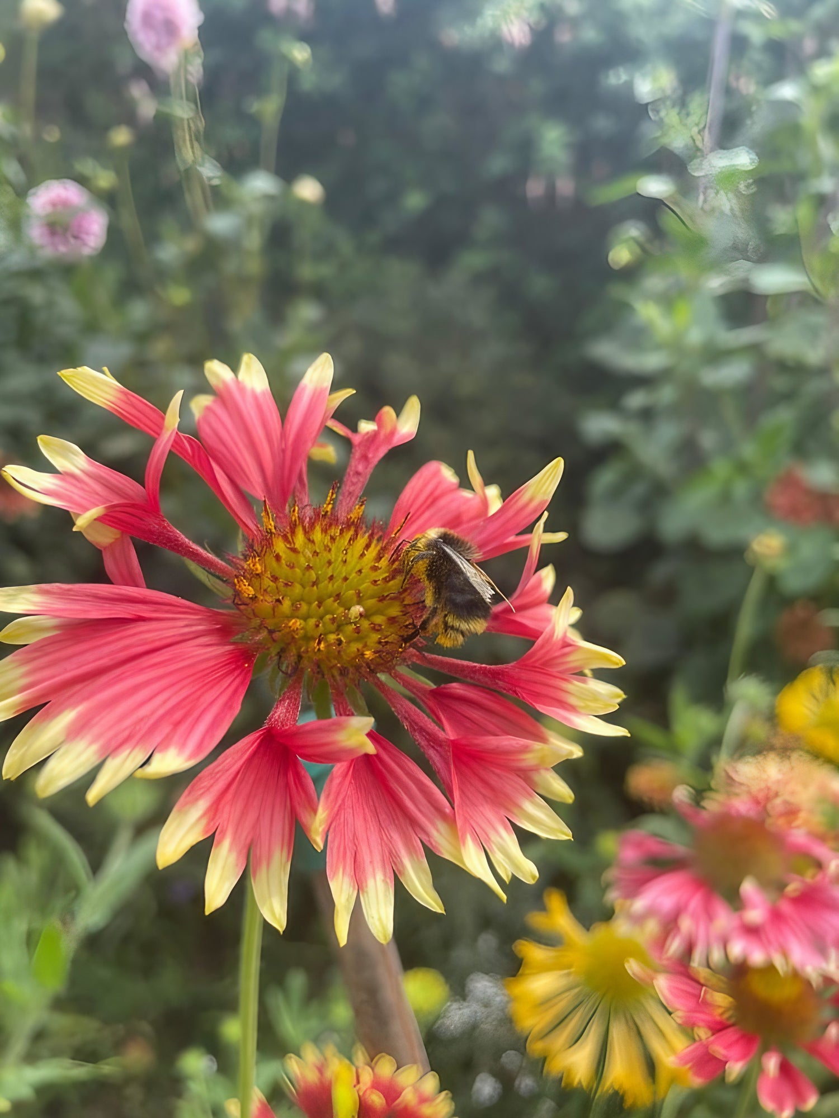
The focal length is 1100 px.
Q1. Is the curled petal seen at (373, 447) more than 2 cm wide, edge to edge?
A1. No

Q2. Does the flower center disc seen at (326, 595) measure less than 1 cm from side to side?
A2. No

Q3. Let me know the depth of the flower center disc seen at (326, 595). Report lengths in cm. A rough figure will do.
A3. 16

